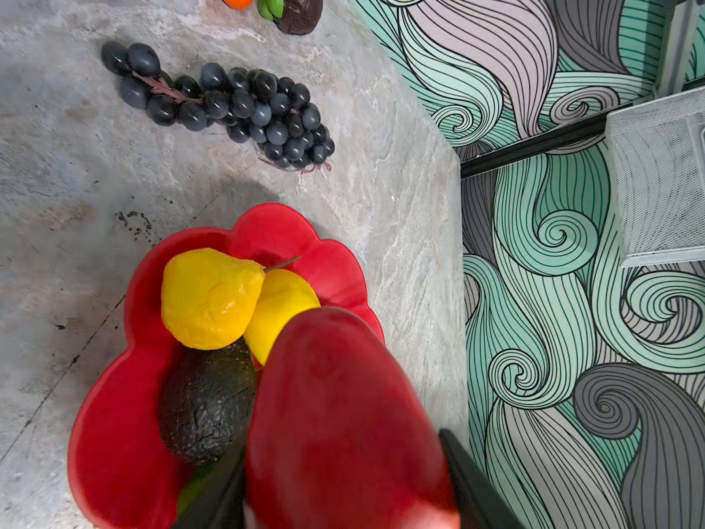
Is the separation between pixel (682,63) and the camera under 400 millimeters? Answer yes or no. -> No
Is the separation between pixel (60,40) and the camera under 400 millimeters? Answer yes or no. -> Yes
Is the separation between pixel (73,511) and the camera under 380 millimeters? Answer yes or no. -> Yes
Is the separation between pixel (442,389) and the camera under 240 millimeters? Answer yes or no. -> No
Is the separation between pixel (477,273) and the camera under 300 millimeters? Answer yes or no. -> No
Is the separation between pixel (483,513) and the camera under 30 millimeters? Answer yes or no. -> No
